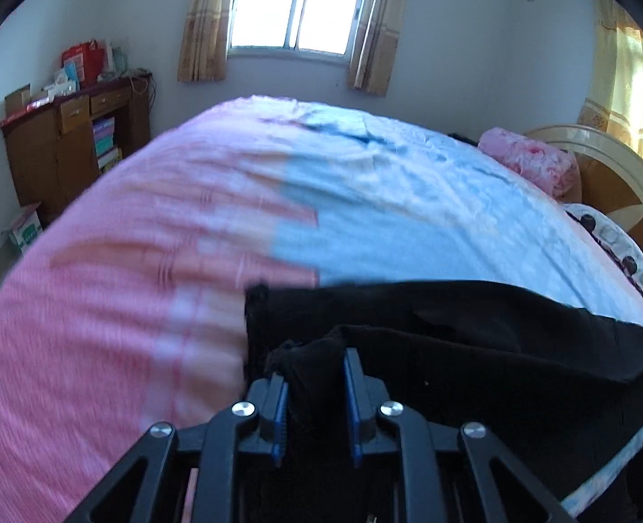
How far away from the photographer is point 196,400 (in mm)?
140

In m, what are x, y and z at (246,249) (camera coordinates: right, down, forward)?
(-0.068, -0.011, 0.247)

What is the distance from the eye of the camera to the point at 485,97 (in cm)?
186.1

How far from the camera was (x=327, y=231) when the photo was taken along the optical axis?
0.304 m

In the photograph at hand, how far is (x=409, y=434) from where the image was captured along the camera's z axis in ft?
0.200

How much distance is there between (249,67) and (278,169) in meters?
1.976

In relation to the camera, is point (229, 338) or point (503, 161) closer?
point (229, 338)

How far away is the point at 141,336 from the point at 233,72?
226.1cm

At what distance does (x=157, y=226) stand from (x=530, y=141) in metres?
1.684

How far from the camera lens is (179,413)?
13.1cm

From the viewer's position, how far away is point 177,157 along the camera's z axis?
0.346 m

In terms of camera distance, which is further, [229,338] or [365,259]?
[365,259]

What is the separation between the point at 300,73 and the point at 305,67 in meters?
0.063

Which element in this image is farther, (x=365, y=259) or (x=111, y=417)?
(x=365, y=259)

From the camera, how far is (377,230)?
13.09 inches

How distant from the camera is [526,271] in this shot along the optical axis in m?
0.351

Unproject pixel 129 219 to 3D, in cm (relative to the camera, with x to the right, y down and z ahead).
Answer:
(-19.7, -4.8, 23.3)

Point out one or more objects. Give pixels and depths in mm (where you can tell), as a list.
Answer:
- bed (191, 204): 274 mm
- window (294, 11)
- brown cabinet (70, 132)
